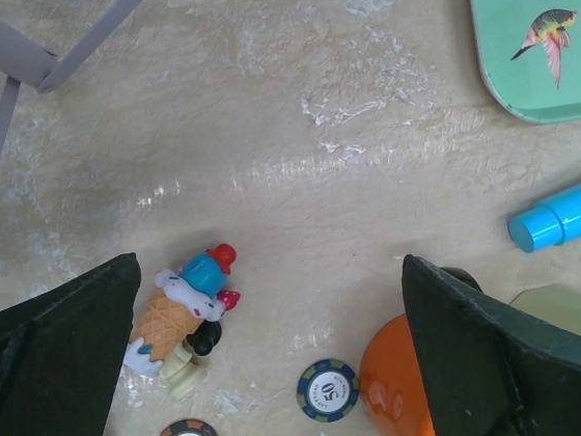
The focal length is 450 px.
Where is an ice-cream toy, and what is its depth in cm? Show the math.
Position in the image: (191, 300)
Endpoints: (154, 278), (197, 326)
Span in pixels = sqrt((197 - 154)^2 + (326 - 278)^2) = 64 px
True span ≈ 3.4 cm
Depth = focal length * true span / span in pixels = 450 * 3.4 / 64 = 23.9 cm
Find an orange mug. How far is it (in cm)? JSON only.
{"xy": [392, 389], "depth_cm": 24.7}
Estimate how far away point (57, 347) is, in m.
0.094
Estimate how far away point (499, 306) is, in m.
0.098
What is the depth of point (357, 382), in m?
0.286
